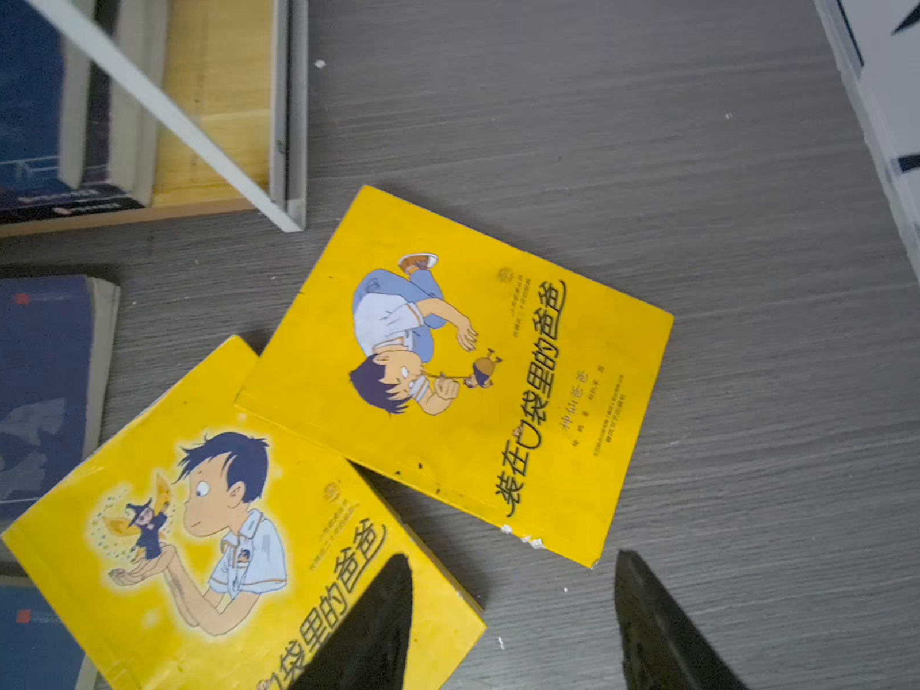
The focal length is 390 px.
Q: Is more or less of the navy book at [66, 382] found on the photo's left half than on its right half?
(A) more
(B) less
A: A
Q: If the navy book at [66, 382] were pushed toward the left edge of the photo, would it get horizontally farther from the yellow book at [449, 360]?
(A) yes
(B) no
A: A
